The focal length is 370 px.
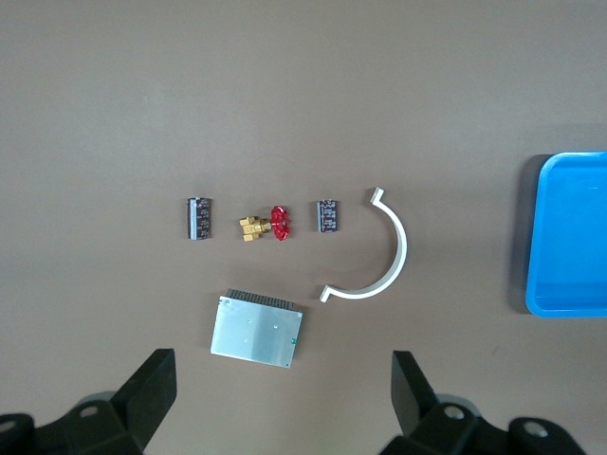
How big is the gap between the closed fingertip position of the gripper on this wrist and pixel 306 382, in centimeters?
50.8

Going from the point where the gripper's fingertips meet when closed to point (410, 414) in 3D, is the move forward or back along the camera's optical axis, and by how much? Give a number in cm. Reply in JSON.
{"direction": "back", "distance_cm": 4.1}

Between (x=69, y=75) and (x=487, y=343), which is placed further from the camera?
(x=487, y=343)

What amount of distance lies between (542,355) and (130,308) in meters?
0.706

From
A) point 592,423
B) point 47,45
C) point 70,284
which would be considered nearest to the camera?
point 47,45

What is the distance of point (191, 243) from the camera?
584 millimetres

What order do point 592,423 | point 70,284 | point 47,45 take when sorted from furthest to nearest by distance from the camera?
point 592,423
point 70,284
point 47,45

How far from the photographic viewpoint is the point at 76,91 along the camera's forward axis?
538 mm

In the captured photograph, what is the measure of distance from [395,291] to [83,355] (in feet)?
1.754

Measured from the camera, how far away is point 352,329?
616 millimetres

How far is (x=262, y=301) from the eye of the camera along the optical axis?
1.906ft

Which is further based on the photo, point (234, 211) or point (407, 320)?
point (407, 320)

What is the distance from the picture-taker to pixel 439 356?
0.630 m

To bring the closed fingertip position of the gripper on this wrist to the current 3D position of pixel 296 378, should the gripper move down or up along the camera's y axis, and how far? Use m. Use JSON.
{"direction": "down", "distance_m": 0.191}

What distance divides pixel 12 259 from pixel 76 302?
0.386 ft

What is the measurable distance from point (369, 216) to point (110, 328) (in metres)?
0.464

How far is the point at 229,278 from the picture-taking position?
1.956ft

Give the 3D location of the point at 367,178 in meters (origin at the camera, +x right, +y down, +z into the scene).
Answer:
(0.095, -0.082, 0.571)

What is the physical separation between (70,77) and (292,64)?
32.6cm

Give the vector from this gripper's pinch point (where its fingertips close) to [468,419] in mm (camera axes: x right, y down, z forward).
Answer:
(55, -10, -63)

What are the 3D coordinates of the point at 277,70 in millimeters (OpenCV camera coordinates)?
(-43, -237, 539)

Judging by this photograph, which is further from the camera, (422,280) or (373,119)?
(422,280)

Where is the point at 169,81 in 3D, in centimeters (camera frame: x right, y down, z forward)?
(-20.2, -22.1, 53.8)

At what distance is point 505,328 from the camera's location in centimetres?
62.3

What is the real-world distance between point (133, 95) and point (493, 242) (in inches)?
23.79

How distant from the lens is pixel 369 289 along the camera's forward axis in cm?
58.9

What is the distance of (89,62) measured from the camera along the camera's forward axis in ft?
1.741
